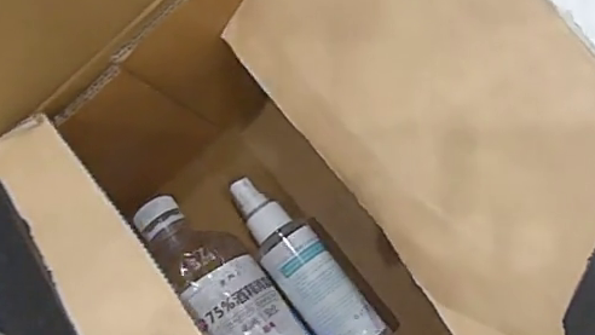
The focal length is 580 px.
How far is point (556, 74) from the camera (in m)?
0.230
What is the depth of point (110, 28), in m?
0.242
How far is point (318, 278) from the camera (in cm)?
36.2
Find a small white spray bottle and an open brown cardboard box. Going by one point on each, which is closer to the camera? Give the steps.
Small white spray bottle: pixel (310, 282), depth ≈ 36.2 cm
Open brown cardboard box: pixel (467, 75), depth ≈ 24.5 cm
Comparison: 24.5 < 36.2
Answer: open brown cardboard box
